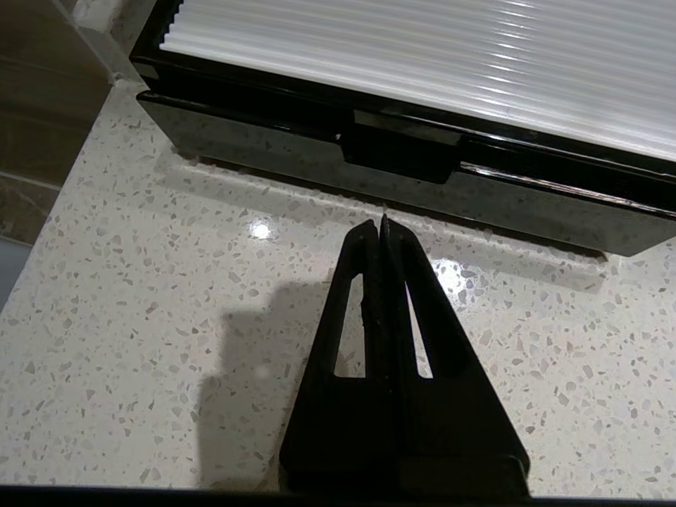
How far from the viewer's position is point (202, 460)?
0.641 feet

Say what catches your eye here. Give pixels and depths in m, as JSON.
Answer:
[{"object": "counter", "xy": [172, 317], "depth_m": 0.214}]

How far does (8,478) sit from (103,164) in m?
0.15

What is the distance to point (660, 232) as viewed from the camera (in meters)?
0.17

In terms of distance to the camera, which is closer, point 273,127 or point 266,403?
point 273,127

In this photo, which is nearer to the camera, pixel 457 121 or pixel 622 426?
pixel 457 121

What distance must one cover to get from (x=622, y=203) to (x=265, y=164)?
145mm

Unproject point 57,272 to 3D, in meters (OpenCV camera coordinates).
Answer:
(-0.137, 0.009, 0.223)

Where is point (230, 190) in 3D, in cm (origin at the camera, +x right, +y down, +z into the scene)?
(-5.4, -3.2, 23.1)

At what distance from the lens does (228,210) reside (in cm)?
22.8

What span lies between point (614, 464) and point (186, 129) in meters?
0.23

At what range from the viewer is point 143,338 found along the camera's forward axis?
0.21 meters

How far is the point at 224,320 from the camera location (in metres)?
0.21

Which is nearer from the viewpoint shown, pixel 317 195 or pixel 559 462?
pixel 559 462

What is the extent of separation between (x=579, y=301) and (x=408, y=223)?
3.37 inches

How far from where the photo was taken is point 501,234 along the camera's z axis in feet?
0.71

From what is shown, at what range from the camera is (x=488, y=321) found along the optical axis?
20.7 centimetres

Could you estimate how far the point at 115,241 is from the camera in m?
0.23
